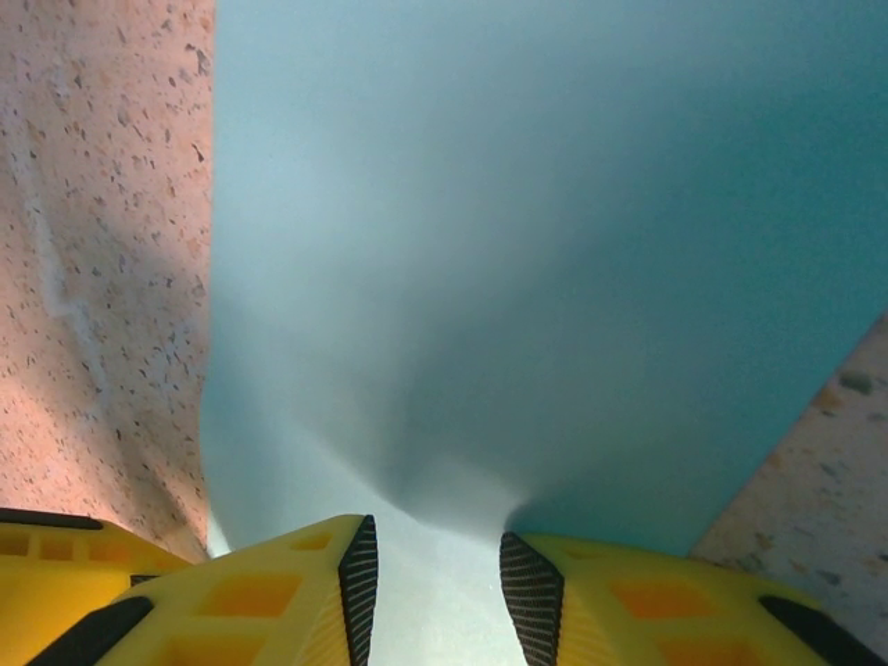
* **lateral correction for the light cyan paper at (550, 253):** Right
